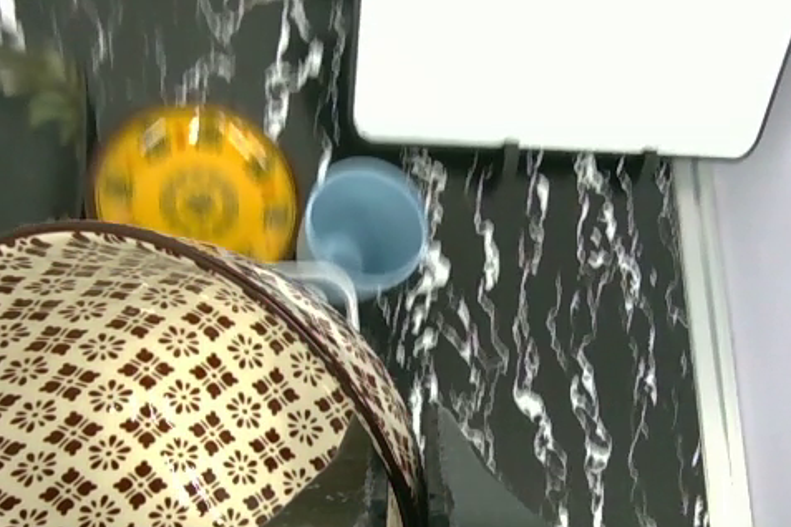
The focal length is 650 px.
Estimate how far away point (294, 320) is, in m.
0.107
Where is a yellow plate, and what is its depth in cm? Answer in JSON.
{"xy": [188, 171], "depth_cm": 47.6}
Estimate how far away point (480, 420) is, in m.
0.528
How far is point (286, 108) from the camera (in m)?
0.514
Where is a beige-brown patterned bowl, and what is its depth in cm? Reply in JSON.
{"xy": [103, 378], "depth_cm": 15.8}
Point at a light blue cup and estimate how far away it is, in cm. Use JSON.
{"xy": [365, 212], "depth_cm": 46.4}
